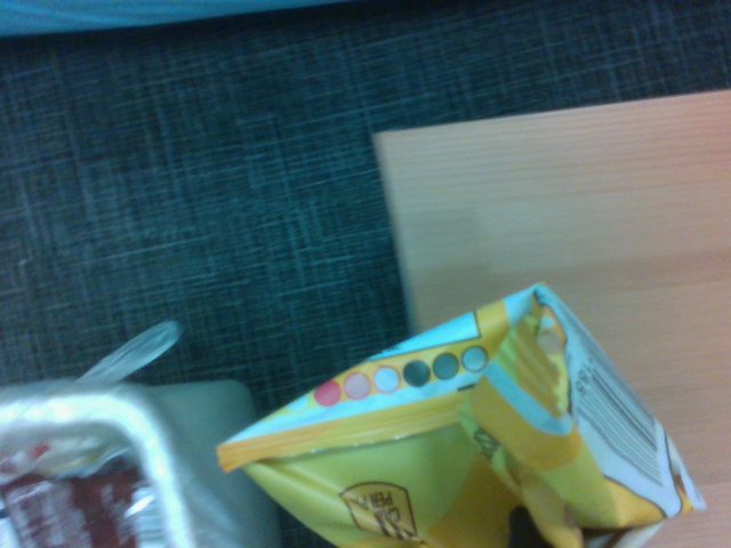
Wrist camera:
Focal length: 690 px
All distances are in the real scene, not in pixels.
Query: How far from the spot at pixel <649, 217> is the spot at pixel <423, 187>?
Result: 0.098 meters.
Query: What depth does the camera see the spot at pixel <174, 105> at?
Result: 0.444 meters.
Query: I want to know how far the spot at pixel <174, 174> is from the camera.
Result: 0.440 meters.
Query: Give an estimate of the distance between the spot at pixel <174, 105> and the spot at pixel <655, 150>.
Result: 0.290 meters.
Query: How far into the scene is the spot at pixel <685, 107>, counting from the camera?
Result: 0.305 meters.
